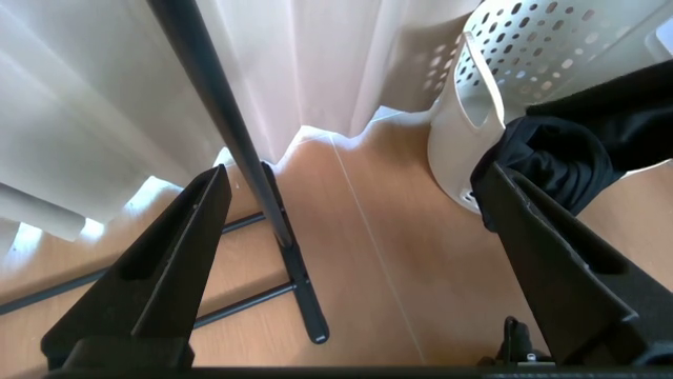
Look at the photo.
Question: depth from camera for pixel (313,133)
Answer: Close to 86.6 cm.

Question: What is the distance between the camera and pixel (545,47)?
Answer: 73.7 cm or so.

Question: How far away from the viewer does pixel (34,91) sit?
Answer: Pixel (34,91) sits about 46.4 cm away.

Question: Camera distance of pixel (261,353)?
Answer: About 67.5 cm from the camera.

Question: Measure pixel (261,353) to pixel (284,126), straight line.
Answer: I get 46.0 cm.

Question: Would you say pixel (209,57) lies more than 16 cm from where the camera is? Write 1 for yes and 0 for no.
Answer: 1

